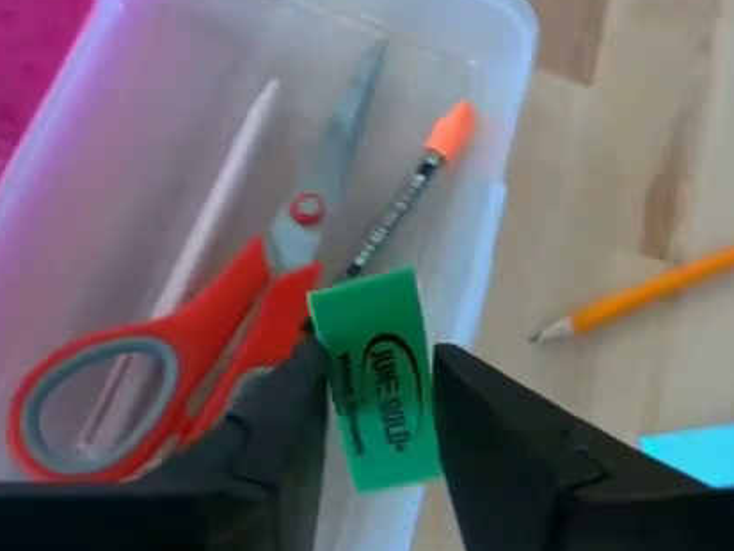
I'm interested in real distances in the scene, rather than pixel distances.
how far apart pixel <665, 393> and pixel <690, 159>
~9.6cm
Looking at this photo, what's the depth of pixel <690, 159>?
~23.6cm
Tell me if pixel <144, 278> is beyond 10cm from the camera. (Y/N)
Y
Pixel <317, 454> or pixel <484, 9>, which one's closer?
pixel <317, 454>
Distance of pixel <144, 278> relative to pixel <317, 454>?
~11.7cm
Is the separation between pixel <665, 393> and the camera under 9cm? (Y/N)
N
